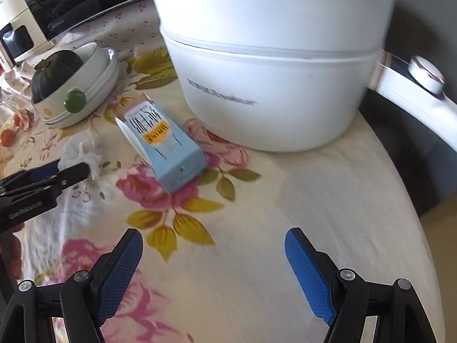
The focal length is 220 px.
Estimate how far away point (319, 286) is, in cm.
6.9
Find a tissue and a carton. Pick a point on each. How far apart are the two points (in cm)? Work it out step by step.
Tissue: pixel (85, 150), depth ≈ 21.9 cm
Carton: pixel (167, 147), depth ≈ 19.2 cm
Difference across the image ≈ 10.5 cm
Depth difference = 21.9 − 19.2 = 2.7 cm
Straight-line distance = √(difference across the image² + depth difference²) = √(10.5² + 2.7²) = 10.8 cm
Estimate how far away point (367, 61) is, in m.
0.115
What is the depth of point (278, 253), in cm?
16.5
